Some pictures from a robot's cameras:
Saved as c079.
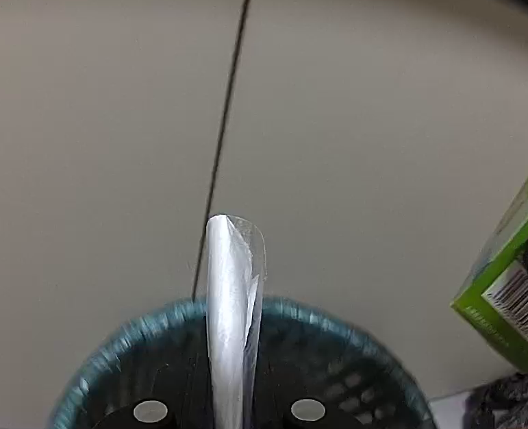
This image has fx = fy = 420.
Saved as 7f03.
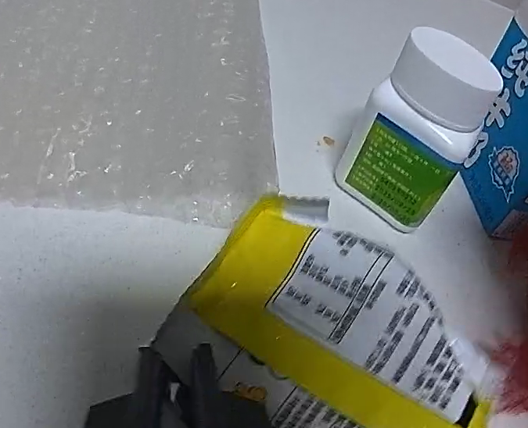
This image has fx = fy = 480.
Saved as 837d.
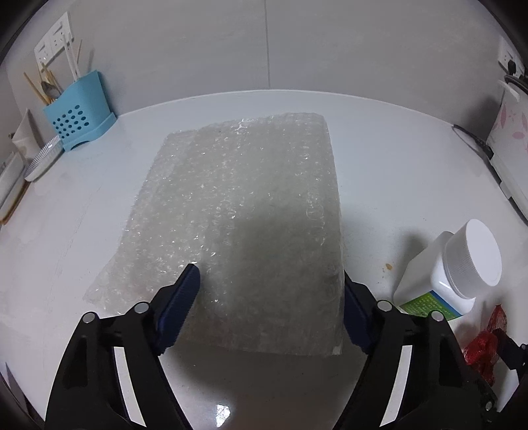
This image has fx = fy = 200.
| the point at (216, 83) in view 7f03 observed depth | 21.7 centimeters |
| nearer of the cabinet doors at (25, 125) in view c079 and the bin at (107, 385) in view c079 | The cabinet doors |
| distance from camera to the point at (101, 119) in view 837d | 26.6 centimeters |
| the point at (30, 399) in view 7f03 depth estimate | 11.0 centimeters |
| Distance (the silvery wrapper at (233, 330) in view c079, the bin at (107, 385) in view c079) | 22.6 centimeters |
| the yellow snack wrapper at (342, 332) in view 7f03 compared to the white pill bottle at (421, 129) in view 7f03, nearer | The yellow snack wrapper |
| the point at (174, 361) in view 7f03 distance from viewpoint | 10.9 centimeters |
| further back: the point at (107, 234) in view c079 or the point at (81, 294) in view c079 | The point at (81, 294) in view c079 |
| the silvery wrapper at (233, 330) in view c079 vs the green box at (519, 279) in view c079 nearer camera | The silvery wrapper |
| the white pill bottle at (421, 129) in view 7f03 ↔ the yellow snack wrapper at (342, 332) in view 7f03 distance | 8.1 centimeters |
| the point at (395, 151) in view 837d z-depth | 19.2 centimeters |
